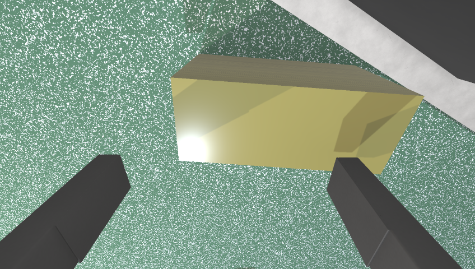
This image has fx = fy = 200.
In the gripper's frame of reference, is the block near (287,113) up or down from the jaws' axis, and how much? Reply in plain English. Nudge it 0.025 m up.
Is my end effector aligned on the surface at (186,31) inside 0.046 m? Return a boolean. false
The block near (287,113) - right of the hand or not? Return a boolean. true
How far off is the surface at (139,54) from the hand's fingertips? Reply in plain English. Roughly 0.120 m.
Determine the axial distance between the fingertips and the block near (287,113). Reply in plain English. The block near (287,113): 0.016 m.
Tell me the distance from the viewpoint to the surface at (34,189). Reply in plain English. About 0.231 m.
